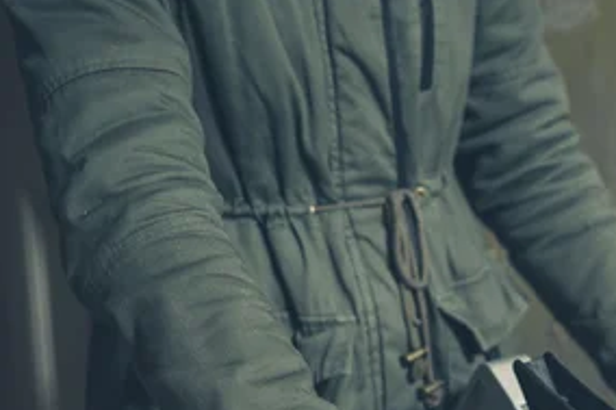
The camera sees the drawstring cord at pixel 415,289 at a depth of 7 ft.
